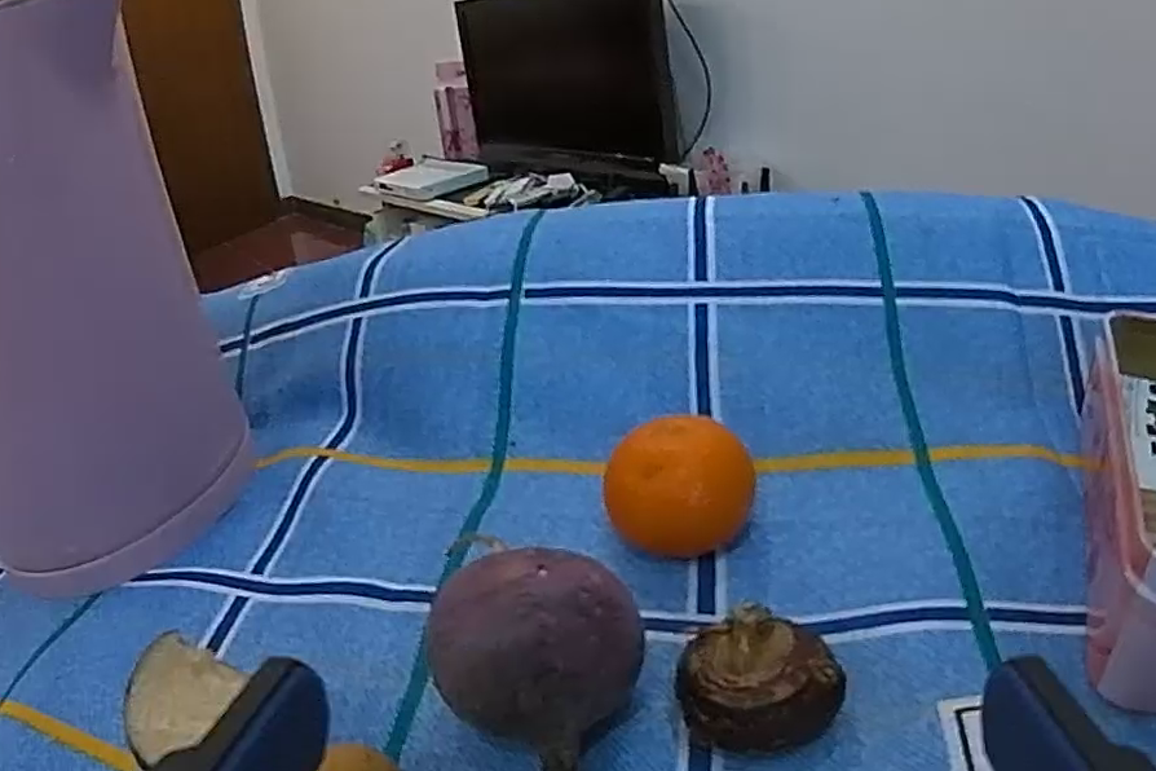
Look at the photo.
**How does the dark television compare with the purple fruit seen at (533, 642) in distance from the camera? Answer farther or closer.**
farther

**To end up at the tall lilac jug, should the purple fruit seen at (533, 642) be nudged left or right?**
left

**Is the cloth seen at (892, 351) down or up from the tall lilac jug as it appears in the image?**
down

